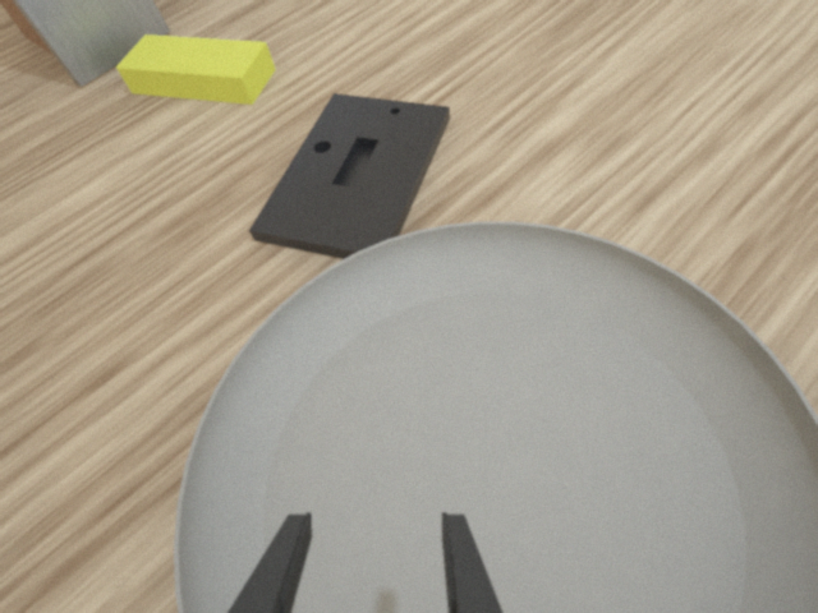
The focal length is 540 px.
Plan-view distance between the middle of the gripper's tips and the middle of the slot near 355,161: 23cm
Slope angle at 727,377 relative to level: 36°
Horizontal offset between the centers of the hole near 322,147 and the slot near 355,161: 3cm
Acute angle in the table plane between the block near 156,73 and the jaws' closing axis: 16°
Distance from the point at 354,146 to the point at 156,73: 17cm
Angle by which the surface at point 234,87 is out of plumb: 0°
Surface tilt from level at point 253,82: 90°
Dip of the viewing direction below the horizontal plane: 56°
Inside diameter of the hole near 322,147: 1cm
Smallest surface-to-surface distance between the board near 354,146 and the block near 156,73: 6cm
